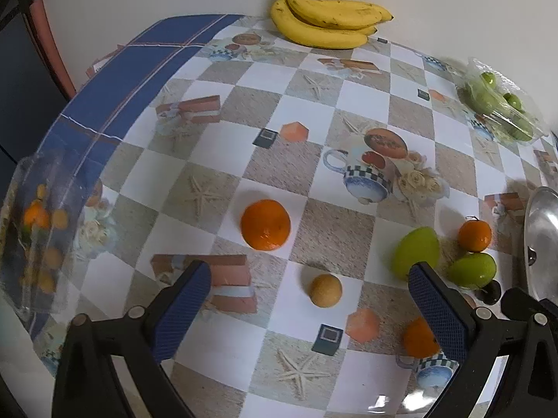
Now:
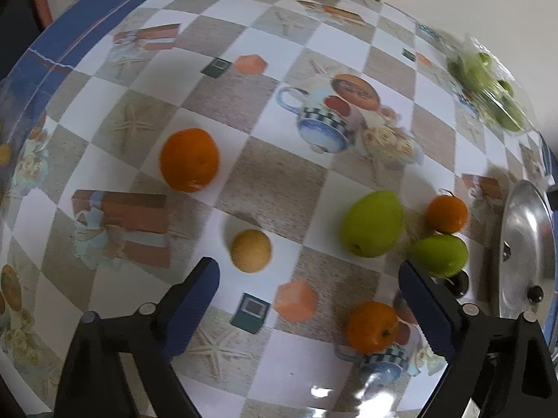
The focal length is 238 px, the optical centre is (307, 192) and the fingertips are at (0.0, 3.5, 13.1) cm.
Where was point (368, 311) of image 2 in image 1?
[419, 325]
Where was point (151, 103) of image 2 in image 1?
[214, 175]
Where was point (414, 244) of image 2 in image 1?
[451, 265]
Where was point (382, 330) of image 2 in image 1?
[432, 337]
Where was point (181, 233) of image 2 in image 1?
[264, 284]
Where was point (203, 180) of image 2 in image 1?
[280, 241]
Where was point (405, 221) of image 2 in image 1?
[441, 248]
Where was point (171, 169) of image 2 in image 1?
[252, 234]
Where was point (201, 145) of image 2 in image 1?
[276, 213]
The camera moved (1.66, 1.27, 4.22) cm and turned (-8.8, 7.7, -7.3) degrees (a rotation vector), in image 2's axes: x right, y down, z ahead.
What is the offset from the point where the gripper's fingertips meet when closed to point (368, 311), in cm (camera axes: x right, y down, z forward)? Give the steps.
In image 1: (419, 325)
Lens distortion: too large to triangulate
Depth by eye ≈ 13.2 cm
Right of the camera ≈ 3.8 cm
Down from the camera ≈ 7.4 cm
From the fingertips = (right, down, depth) - fingertips = (3.8, 7.4, 13.2) - (0.0, 3.5, 13.1) = (3.8, 3.9, 0.1) cm
If I closed now, would that point be between the fingertips? no
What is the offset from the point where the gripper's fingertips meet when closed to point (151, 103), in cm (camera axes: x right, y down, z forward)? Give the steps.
In image 1: (214, 175)
Lens distortion: too large to triangulate
Depth by eye ≈ 15.8 cm
Right of the camera ≈ -13.1 cm
Down from the camera ≈ -7.4 cm
From the fingertips = (right, down, depth) - fingertips = (-13.1, -7.4, 15.8) - (0.0, 3.5, 13.1) = (-13.1, -10.9, 2.7) cm
If I closed now, would that point be between the fingertips? no
